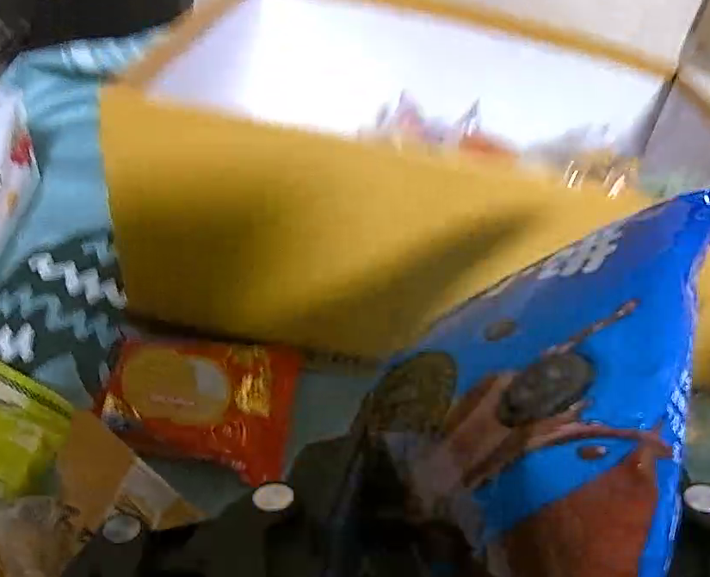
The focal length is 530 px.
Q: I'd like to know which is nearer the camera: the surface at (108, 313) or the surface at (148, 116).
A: surface at (148, 116)
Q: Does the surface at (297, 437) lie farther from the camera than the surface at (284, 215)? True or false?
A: true
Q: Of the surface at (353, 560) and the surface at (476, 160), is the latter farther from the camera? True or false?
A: true
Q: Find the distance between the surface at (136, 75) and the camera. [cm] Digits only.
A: 17.2
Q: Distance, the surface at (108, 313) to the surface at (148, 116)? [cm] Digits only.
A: 12.2
